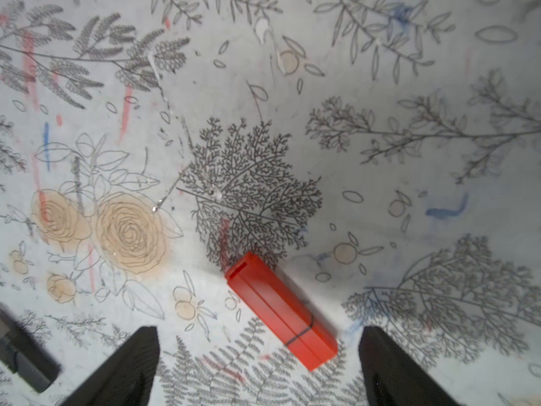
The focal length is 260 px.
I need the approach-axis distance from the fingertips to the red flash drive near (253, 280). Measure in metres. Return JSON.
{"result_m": 0.021}
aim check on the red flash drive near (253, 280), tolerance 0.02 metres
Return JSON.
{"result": true}
